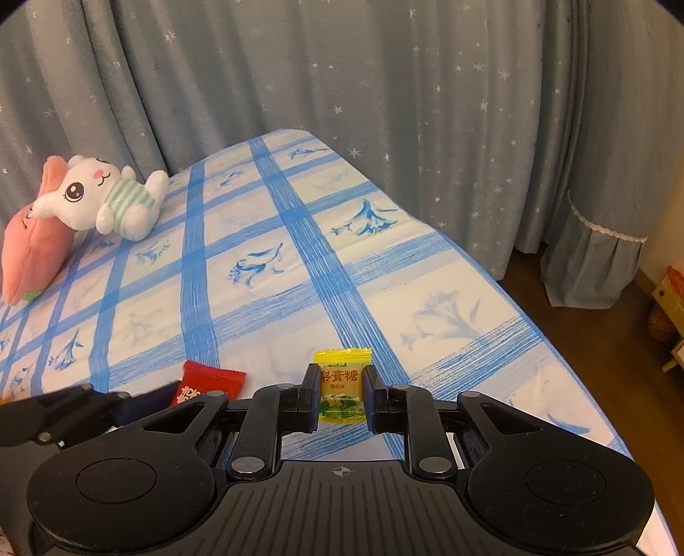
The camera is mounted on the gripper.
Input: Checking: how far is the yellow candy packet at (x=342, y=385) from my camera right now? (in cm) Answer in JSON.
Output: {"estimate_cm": 13.5}
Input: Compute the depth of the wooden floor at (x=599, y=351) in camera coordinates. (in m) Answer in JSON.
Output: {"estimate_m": 0.904}
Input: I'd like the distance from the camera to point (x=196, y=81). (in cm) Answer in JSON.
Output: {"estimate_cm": 43.5}
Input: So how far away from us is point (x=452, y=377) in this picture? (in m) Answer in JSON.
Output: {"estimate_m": 0.188}
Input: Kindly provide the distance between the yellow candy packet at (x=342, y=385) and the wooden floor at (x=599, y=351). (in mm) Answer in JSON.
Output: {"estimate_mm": 1254}
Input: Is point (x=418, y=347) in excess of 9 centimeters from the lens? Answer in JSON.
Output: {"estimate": true}
